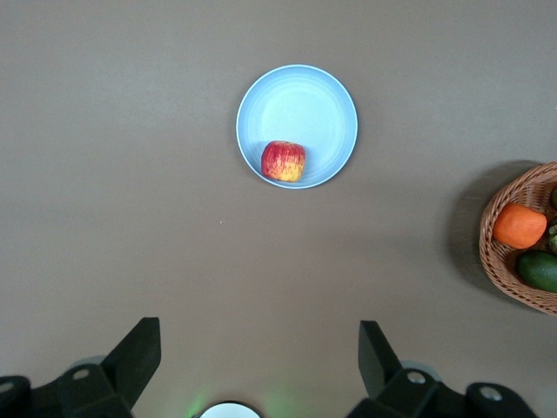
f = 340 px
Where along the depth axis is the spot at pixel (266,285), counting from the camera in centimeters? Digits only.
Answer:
64.4
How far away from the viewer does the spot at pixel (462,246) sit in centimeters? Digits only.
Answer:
61.7
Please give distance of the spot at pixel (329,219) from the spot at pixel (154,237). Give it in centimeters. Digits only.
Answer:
32.6
